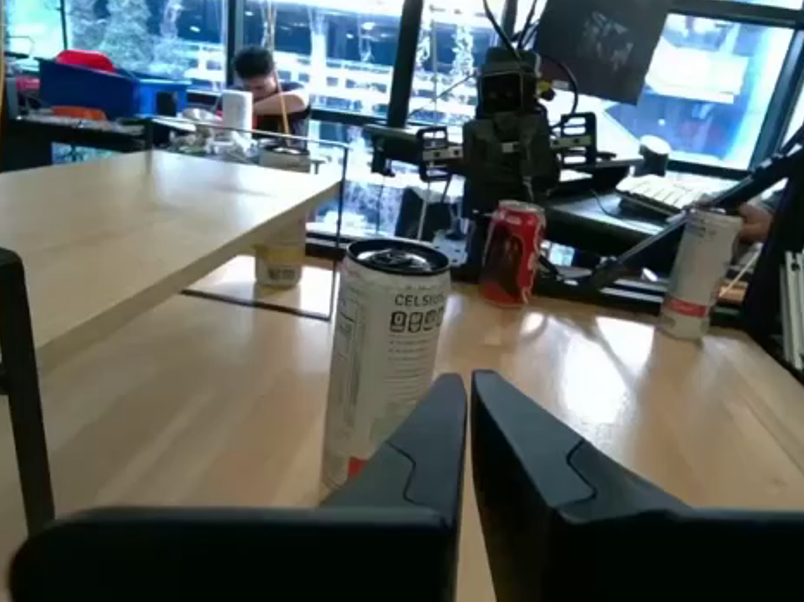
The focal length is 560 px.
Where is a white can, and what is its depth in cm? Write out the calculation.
Position in the image: (706, 247)
Opposite edges: (681, 337), (717, 211)
Size in pixels = √((717 - 681)² + (337 - 211)²) = 131 px
Physical size ≈ 15.2 cm
Distance = focal length · physical size / size in pixels = 560 · 15.2 / 131 = 65.0 cm
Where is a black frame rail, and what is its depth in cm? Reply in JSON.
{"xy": [6, 376], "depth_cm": 16.5}
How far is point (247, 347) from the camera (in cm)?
50.6
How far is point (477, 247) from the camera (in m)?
0.749
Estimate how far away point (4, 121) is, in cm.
199.1
